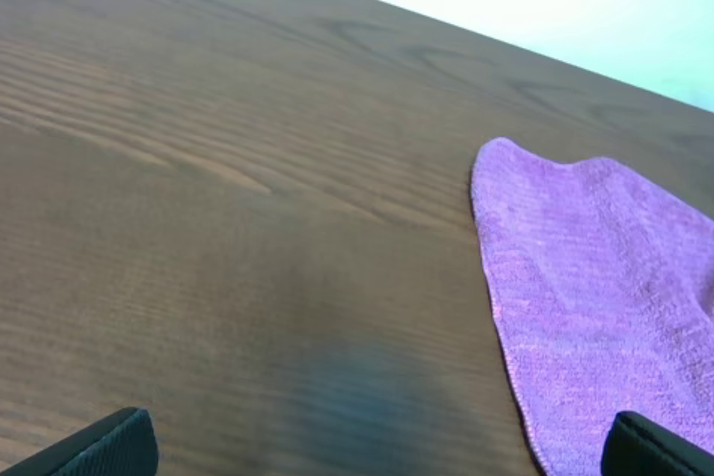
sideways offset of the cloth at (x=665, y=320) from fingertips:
right by 20.1 centimetres
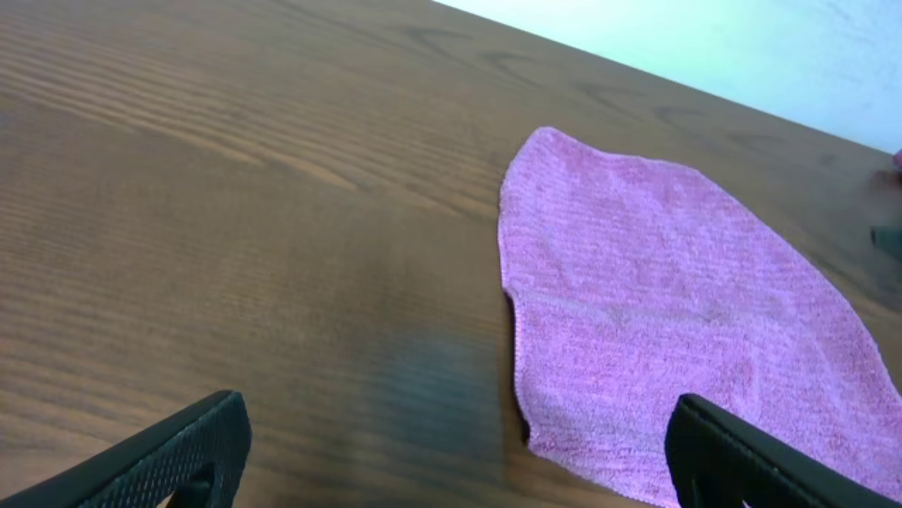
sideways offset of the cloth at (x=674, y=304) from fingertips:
right by 15.6 centimetres
